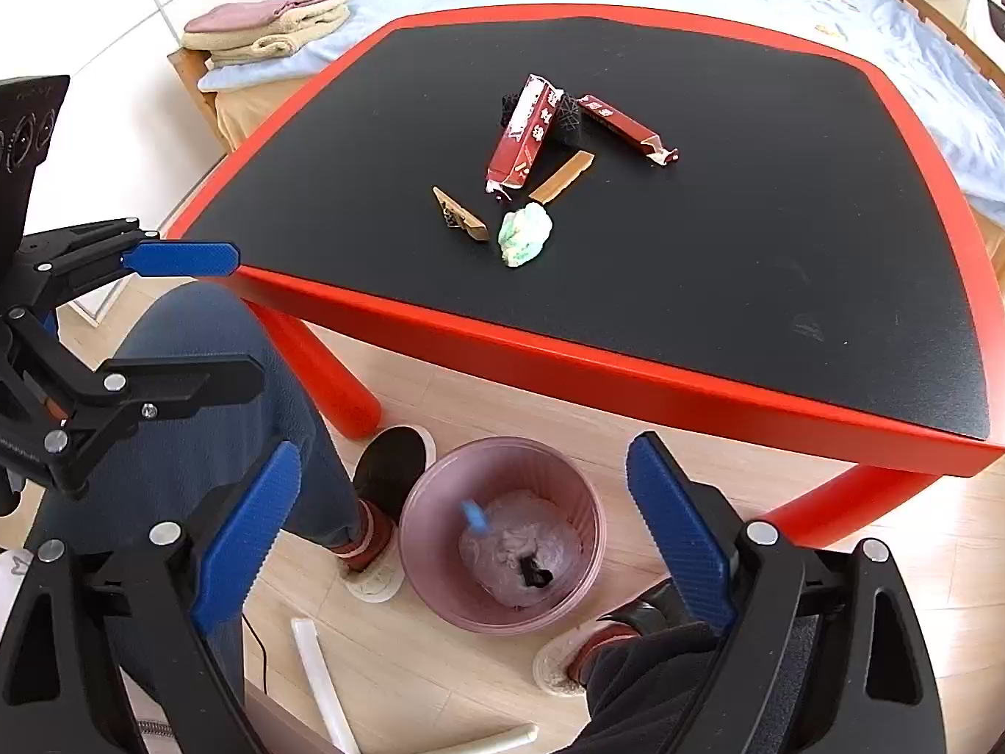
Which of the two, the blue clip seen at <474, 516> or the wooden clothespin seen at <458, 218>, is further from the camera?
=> the blue clip
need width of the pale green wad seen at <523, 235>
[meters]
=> 0.034 meters
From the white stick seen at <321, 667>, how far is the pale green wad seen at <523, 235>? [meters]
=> 0.669 meters
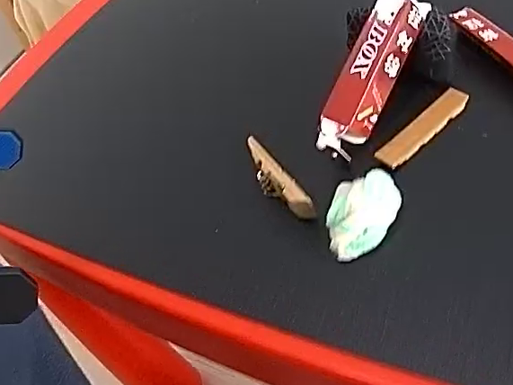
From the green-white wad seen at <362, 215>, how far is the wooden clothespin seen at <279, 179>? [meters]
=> 0.046 meters
